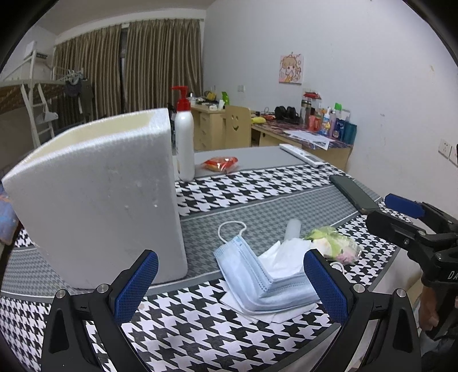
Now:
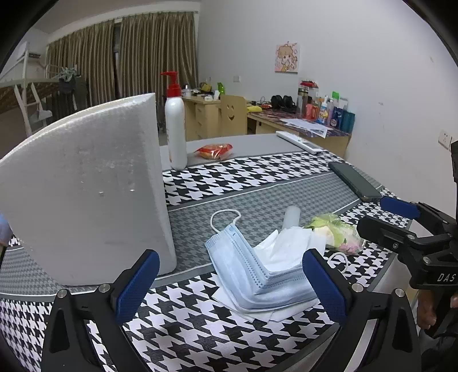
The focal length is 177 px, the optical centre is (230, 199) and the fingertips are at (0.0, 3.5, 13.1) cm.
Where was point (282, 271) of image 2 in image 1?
[283, 277]
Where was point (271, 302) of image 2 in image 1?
[274, 304]
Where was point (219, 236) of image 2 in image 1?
[227, 246]
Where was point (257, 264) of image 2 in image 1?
[262, 271]
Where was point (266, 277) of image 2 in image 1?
[270, 282]
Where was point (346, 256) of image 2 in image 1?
[343, 265]
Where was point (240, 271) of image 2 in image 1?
[247, 277]
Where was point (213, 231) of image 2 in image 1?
[221, 241]
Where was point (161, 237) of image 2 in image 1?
[177, 246]
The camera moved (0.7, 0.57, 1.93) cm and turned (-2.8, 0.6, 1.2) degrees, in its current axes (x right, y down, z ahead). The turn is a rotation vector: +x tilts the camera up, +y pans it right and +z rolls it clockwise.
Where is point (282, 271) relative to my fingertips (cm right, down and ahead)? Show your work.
Match in image 1: (283, 277)
Lens distortion: too large to triangulate
Estimated depth ≈ 11.9 cm
Right of the camera ≈ 3.8 cm
Down from the camera ≈ 5.3 cm
From the fingertips = (right, down, depth) − fingertips = (3.8, 5.3, 11.9) − (0.0, 3.5, 13.1) = (3.8, 1.8, -1.2) cm
Would closing now pinch that exact spot? maybe
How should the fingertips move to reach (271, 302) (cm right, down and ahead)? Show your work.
Match in image 1: (274, 304)
Lens distortion: too large to triangulate
Estimated depth ≈ 11.9 cm
Right of the camera ≈ 3.2 cm
Down from the camera ≈ 8.1 cm
From the fingertips = (right, down, depth) − fingertips = (3.2, 8.1, 11.9) − (0.0, 3.5, 13.1) = (3.2, 4.6, -1.2) cm
Would closing now pinch that exact spot? no
